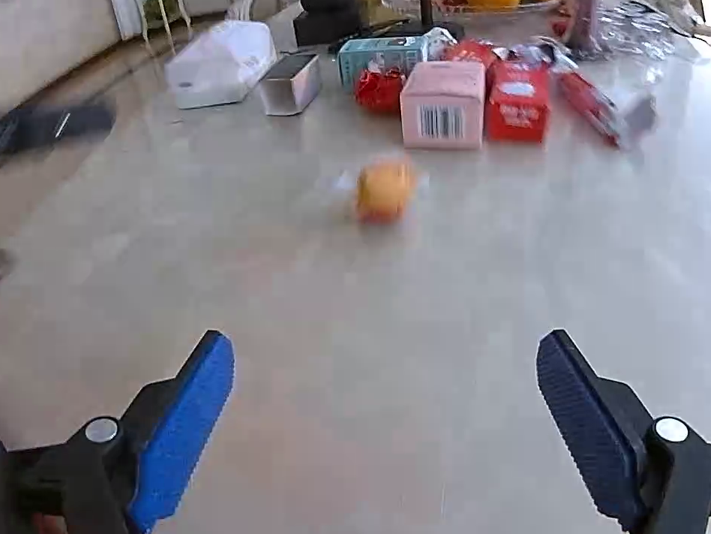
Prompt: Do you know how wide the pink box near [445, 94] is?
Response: 62 millimetres

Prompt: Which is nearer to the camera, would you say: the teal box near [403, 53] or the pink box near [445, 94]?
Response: the pink box

